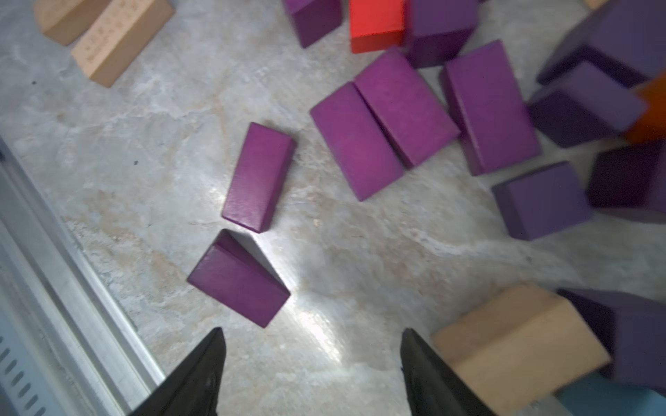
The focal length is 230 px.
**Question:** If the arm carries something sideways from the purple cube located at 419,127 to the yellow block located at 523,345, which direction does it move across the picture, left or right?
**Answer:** right

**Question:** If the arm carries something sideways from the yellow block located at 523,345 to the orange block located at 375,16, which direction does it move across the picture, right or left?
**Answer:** left

